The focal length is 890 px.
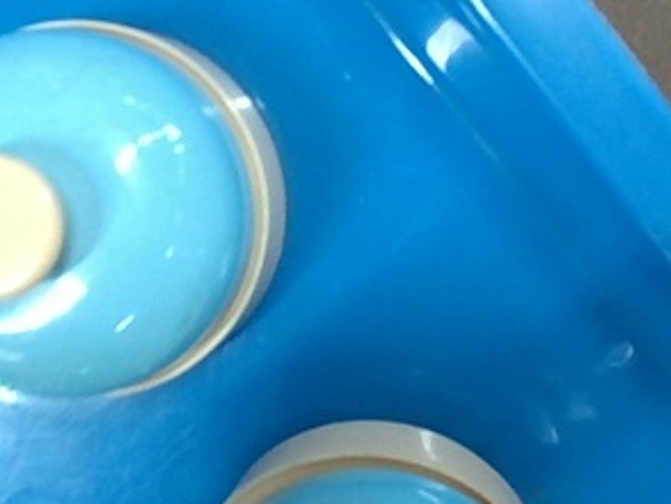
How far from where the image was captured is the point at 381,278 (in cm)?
16.1

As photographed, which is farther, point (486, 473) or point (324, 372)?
point (324, 372)

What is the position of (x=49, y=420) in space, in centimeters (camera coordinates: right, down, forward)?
(-5.3, 3.1, 17.4)

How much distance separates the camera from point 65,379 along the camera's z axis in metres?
0.133

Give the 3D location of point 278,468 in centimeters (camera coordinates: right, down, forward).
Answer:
(-0.9, 3.4, 14.3)

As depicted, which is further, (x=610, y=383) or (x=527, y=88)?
(x=610, y=383)

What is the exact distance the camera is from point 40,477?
0.175 metres

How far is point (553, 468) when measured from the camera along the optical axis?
0.532 feet

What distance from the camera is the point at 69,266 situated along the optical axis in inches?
4.83

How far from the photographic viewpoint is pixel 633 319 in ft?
0.513

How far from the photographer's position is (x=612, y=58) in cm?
12.2

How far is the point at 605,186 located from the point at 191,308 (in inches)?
2.50

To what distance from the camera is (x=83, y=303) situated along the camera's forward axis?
0.126 meters

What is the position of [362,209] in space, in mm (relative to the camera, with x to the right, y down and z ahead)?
(5, -8, 159)

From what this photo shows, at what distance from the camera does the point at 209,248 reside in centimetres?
13.1

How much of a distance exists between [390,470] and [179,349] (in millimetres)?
37

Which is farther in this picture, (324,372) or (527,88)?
(324,372)

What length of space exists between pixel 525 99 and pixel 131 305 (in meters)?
0.065

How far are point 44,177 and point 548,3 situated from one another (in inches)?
2.85

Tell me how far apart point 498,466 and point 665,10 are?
0.088 meters

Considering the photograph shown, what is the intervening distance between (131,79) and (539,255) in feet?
0.249
